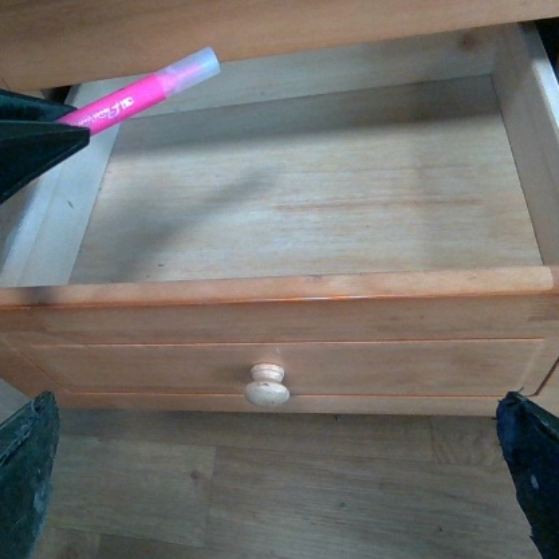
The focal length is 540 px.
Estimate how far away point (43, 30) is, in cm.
33.8
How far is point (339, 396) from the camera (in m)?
0.321
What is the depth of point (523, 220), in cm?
35.3
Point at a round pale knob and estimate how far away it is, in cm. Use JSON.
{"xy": [266, 392], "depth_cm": 28.2}
